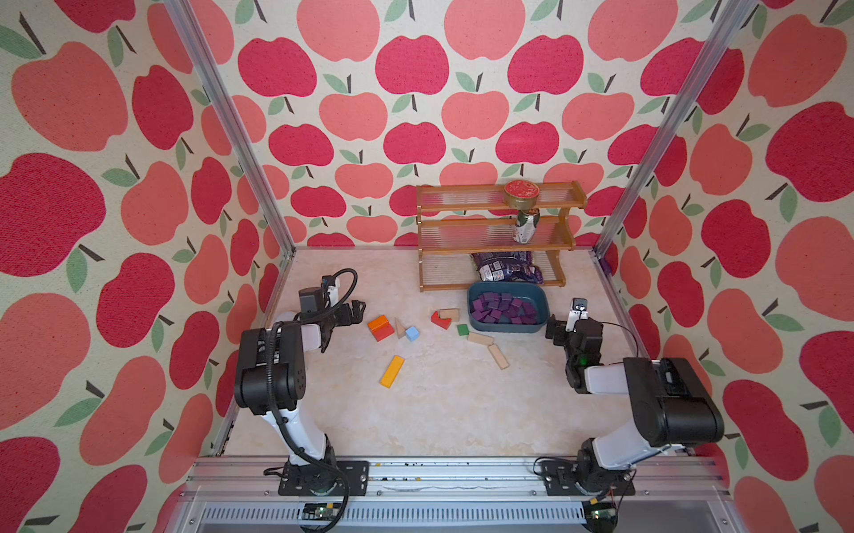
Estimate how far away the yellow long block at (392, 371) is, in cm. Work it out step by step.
True size ≈ 9.1 cm
Endpoints: (384, 386), (399, 356)
Size in the image = √((399 − 384)² + (386 − 356)²) = 34 px
Focal length ≈ 330 px
Distance = focal length × true size ÷ size in the image = 330 × 9.1 ÷ 34 = 88.3 cm
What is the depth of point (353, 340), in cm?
98.6
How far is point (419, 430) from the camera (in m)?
0.827
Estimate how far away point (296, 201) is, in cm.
111.0
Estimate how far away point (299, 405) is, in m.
0.551
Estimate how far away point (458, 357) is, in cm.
95.8
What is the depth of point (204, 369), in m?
0.804
